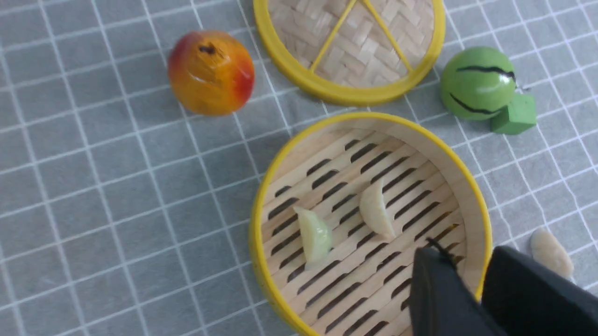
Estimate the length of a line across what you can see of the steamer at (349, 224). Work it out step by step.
Physical size ~ 21.9 cm
Opposite edges: (250, 224), (490, 224)
Size in pixels = 490 - 250 = 240 px
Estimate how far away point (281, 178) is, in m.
0.398
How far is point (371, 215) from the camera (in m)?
0.399
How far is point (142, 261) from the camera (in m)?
0.385
